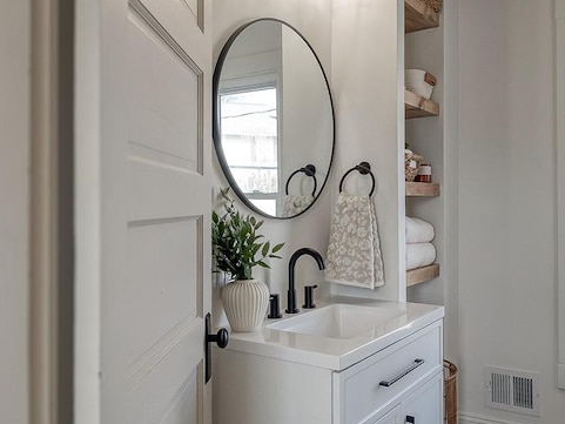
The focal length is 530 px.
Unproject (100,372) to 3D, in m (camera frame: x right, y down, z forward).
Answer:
(-0.19, 0.17, 0.56)

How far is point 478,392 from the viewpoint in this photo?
2689mm

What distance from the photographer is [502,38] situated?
2631mm

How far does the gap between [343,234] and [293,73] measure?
646mm

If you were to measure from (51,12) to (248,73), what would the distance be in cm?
124

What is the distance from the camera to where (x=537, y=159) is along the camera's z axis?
8.44 ft

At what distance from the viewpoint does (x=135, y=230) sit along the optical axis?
2.33 feet

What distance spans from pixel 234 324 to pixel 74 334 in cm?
100

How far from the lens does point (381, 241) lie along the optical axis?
211cm

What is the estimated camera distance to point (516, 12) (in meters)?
2.60

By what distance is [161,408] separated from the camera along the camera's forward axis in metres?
0.84

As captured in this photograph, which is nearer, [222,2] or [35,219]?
[35,219]

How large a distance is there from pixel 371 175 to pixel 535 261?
105 cm

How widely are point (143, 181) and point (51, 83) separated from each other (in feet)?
0.74

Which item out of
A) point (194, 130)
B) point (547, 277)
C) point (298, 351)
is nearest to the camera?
point (194, 130)

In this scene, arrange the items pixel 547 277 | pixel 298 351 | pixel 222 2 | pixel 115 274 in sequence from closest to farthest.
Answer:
1. pixel 115 274
2. pixel 298 351
3. pixel 222 2
4. pixel 547 277

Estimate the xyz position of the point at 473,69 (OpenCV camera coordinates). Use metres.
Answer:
(0.98, -0.72, 2.70)

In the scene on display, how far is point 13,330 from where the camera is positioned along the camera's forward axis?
487 mm

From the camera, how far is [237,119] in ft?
5.54

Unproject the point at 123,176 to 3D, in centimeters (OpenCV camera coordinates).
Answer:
(-19, -4, 63)

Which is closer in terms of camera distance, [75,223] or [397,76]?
[75,223]

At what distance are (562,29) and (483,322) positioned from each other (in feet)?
4.76
